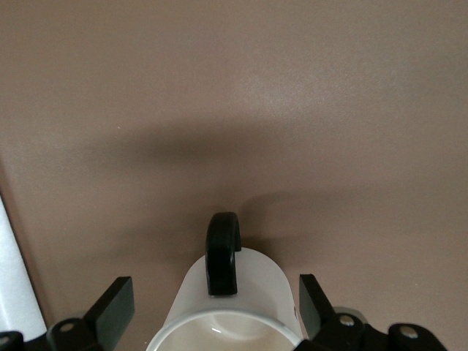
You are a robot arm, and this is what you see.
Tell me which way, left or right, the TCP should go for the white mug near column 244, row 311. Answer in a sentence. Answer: In the photo, the white mug near column 244, row 311 is found to the right of the gripper.
